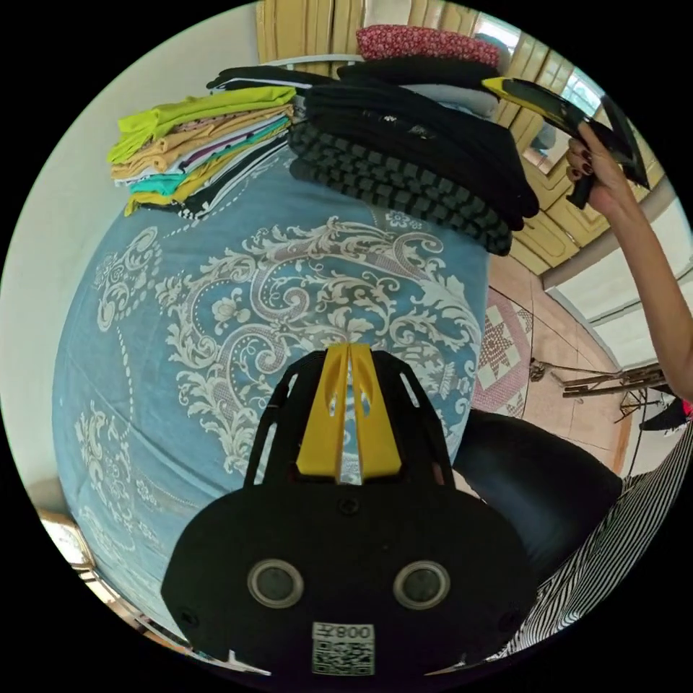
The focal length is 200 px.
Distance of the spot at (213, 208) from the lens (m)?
0.330

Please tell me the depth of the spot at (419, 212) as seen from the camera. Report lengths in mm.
322

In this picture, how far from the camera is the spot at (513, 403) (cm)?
98.0

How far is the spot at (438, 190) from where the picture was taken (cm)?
26.7

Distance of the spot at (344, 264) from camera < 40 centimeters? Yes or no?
yes

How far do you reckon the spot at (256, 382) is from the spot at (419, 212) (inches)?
16.4

